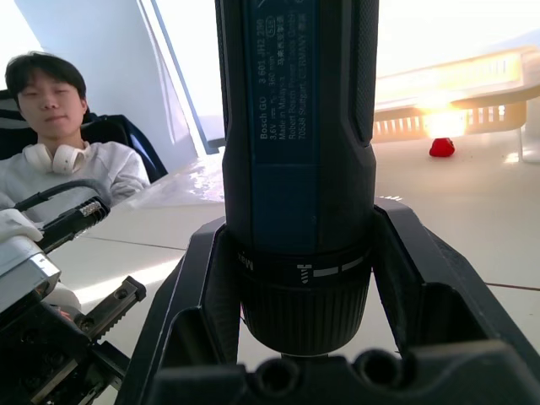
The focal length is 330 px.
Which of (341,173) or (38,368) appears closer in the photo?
(341,173)

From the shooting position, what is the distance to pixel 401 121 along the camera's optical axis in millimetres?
409

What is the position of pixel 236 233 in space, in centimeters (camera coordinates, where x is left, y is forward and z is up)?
(0.9, 7.9, -0.8)

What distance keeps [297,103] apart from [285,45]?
0.43 inches

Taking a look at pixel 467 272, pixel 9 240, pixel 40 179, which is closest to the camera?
pixel 467 272

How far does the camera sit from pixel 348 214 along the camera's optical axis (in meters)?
0.07

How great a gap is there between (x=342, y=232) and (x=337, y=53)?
1.46 inches

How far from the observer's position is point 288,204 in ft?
0.23

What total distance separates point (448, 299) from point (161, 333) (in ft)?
0.17

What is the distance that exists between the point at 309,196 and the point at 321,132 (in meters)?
0.01

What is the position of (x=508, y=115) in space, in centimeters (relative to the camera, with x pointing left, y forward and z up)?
(-26.0, 35.8, 9.5)

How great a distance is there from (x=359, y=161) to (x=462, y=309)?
0.111ft

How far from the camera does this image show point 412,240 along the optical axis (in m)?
0.07

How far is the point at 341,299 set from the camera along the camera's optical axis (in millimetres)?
81

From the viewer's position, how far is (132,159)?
1002 millimetres

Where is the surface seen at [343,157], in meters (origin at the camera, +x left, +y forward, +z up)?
(-0.015, 0.068, 0.009)

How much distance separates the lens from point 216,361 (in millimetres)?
65

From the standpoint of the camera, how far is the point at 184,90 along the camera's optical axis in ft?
3.55

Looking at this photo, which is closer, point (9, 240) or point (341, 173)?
point (341, 173)

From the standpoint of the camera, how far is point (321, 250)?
0.07m

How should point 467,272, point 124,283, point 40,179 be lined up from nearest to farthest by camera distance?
1. point 467,272
2. point 124,283
3. point 40,179

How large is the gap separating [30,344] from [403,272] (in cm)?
14.2

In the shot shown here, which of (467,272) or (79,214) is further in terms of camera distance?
(79,214)
